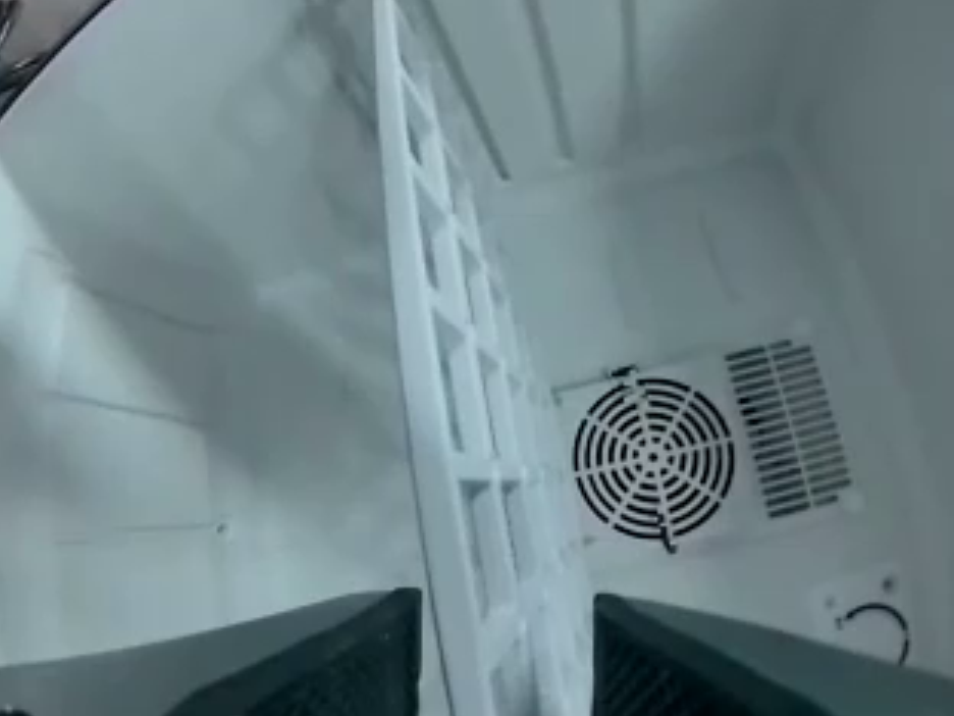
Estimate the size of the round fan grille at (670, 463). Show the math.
Actual span ≈ 8.3 cm
Edge pixels: (575, 436), (731, 481)
Apparent span = sqrt((731 - 575)^2 + (481 - 436)^2) = 162 px
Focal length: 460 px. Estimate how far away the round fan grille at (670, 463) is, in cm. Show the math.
Distance = focal length * actual span / apparent span = 460 * 8.3 / 162 = 23.6 cm
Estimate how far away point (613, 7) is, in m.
0.158
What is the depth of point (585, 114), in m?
0.217
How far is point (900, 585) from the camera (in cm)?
18.0
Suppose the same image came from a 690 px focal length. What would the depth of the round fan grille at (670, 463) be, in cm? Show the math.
Distance = focal length * actual span / apparent span = 690 * 8.3 / 162 = 35.4 cm
